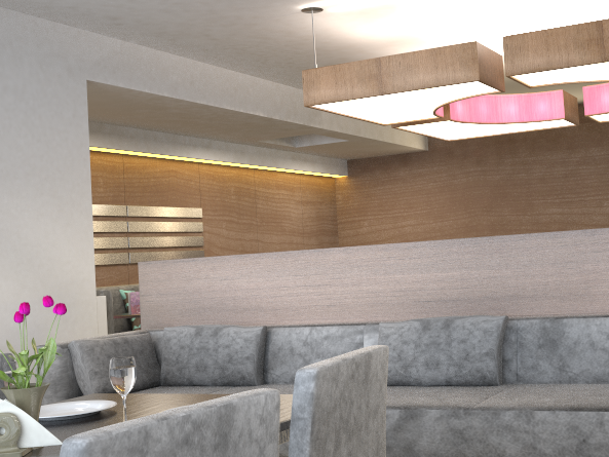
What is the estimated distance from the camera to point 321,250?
186 inches

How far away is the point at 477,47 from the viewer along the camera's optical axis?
5010 mm

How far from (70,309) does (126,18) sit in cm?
180

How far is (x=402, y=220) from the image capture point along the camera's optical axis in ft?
35.8

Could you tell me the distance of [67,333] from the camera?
5.56 meters

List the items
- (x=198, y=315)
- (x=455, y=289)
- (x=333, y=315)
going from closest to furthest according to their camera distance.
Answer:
(x=455, y=289)
(x=333, y=315)
(x=198, y=315)

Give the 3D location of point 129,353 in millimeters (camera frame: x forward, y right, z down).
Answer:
(4768, -886, 638)

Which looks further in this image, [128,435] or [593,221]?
[593,221]

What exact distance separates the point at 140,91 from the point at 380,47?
1.78m

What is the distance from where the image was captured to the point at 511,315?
4.22 m

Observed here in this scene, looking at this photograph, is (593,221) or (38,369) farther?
(593,221)

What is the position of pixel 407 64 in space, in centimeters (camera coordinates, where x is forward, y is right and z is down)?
(522, 60, -96)

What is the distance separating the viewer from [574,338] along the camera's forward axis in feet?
12.8

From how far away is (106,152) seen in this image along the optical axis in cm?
785

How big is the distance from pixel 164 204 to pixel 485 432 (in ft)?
18.0

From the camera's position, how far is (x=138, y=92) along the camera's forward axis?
635cm

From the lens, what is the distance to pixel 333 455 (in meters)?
1.64

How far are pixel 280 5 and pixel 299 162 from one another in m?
4.80

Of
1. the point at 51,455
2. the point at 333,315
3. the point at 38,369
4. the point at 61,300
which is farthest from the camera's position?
the point at 61,300

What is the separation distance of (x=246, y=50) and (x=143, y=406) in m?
4.78

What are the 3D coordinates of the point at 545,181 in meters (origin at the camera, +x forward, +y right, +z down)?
(10.00, 2.71, -0.53)

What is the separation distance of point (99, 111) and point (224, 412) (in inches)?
237

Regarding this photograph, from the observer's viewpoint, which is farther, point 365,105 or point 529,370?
point 365,105
